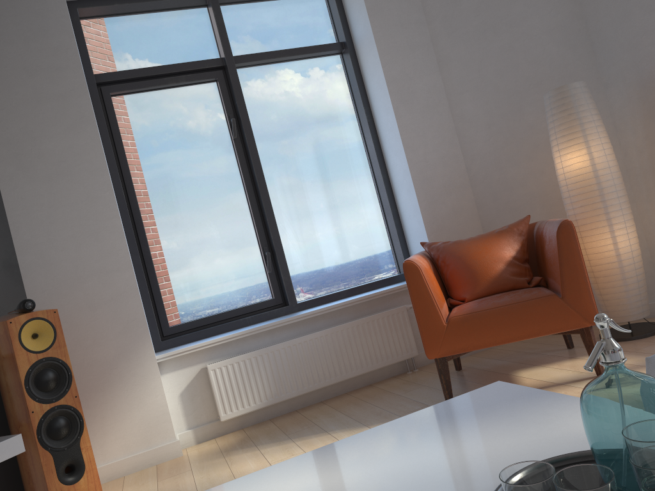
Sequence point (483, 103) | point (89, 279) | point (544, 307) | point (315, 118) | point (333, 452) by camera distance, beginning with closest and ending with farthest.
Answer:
point (333, 452) < point (544, 307) < point (89, 279) < point (483, 103) < point (315, 118)

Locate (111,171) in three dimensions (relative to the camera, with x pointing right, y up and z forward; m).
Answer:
(-1.42, 0.49, 3.73)

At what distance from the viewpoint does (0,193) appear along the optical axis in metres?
3.21

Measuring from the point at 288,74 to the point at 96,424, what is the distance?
275 centimetres

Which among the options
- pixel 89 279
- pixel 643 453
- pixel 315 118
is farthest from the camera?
pixel 315 118

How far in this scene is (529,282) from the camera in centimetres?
319

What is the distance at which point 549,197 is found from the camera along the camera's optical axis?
3912 mm

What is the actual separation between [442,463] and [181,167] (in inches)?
129

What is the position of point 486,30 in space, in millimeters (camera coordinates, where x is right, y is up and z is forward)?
(1120, 1516, 3996)

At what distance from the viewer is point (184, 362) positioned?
356 centimetres

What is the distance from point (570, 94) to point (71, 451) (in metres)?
3.33

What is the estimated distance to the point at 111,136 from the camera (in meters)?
3.85

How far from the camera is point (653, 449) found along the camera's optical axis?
2.36 ft

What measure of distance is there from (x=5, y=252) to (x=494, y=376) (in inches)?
113

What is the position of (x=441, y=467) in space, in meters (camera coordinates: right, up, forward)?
(0.22, -0.43, 1.11)

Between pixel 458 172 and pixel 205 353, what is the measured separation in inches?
85.8

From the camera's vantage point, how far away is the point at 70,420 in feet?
9.07

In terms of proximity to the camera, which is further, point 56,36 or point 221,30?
point 221,30

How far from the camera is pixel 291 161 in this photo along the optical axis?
13.9ft

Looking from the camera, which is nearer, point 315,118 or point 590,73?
point 590,73

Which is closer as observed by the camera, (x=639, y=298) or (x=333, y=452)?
(x=333, y=452)

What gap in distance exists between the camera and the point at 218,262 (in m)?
4.00

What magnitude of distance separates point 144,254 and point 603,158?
2.94 metres
